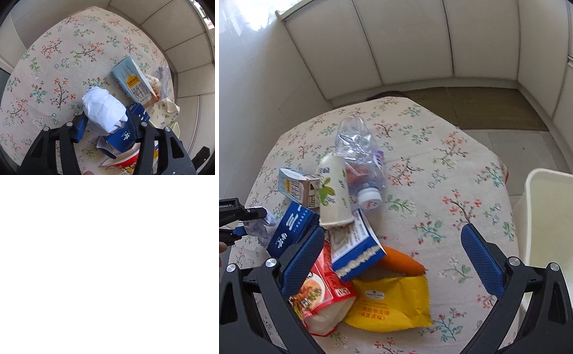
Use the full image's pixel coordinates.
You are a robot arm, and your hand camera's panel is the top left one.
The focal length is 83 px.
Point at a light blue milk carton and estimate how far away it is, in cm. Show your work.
Position in the image: (131, 83)
Opposite edges: (123, 90), (144, 76)
Span in the image = √((144 - 123)² + (90 - 76)²) = 25 px
Real span ≈ 5.5 cm
Depth = focal length · real span / span in the image = 83 · 5.5 / 25 = 18.3 cm
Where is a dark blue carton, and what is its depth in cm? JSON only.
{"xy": [120, 137], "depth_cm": 13.4}
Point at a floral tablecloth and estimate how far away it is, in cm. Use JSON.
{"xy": [60, 60], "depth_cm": 14.6}
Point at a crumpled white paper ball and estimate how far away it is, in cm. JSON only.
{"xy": [103, 107], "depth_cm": 9.0}
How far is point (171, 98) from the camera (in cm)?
31.2
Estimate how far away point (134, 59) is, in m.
0.218
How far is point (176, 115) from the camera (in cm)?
14.7
